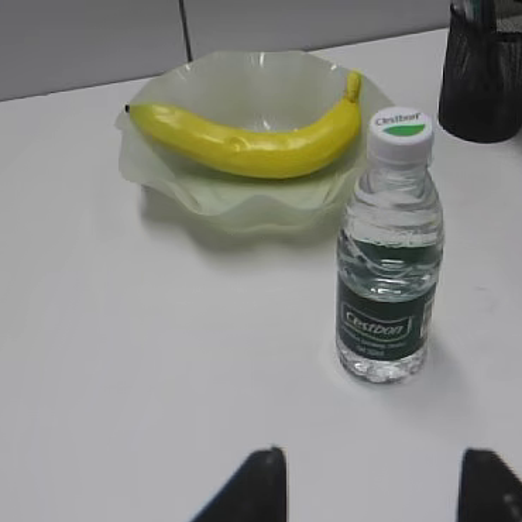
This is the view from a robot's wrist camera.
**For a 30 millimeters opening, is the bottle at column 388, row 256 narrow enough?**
No

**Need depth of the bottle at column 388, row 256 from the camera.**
I'd say 35.5 centimeters.

